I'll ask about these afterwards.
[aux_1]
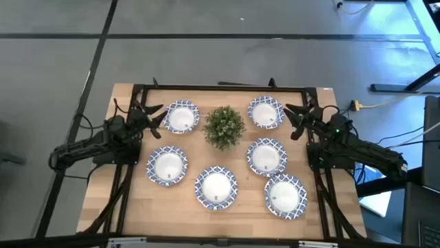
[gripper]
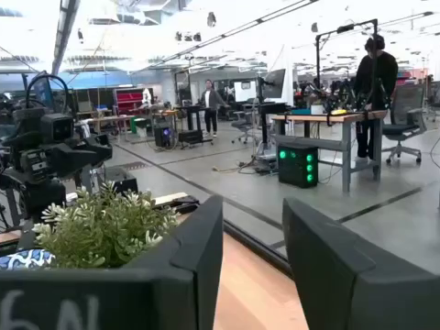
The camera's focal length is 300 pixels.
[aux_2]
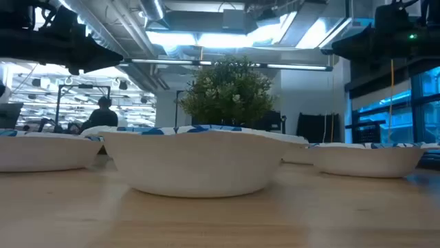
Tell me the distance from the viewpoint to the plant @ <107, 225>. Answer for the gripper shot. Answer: 0.28 m
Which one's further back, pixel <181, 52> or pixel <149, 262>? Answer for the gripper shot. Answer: Pixel <181, 52>
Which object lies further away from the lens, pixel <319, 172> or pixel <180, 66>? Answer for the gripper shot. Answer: Pixel <180, 66>
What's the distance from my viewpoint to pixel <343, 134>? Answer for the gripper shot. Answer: 3.01 m
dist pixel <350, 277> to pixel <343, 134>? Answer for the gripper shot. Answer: 3.21 m
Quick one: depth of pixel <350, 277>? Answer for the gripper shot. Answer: 0.06 m
